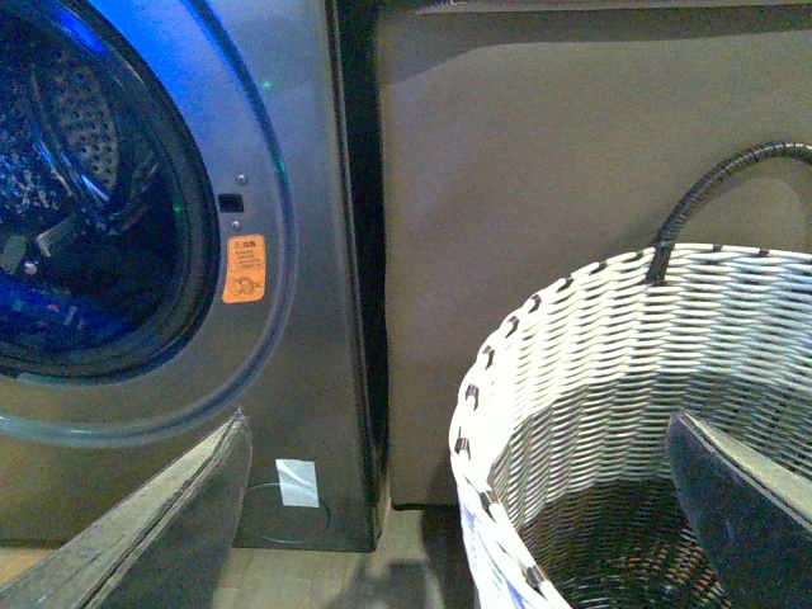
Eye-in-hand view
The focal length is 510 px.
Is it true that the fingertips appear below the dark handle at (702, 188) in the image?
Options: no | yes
yes
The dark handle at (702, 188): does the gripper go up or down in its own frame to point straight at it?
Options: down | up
down
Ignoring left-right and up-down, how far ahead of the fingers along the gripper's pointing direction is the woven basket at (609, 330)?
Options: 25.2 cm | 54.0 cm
25.2 cm
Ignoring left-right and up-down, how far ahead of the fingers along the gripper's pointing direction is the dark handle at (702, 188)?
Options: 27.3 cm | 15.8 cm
27.3 cm
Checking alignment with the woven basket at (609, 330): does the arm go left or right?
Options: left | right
right
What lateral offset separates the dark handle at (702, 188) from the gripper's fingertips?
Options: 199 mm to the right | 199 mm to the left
199 mm to the right
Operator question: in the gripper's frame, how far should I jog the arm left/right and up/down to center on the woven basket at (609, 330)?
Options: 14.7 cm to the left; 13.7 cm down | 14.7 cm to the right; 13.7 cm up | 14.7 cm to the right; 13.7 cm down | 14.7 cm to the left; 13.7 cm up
14.7 cm to the right; 13.7 cm down
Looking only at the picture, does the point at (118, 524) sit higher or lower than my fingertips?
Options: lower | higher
lower
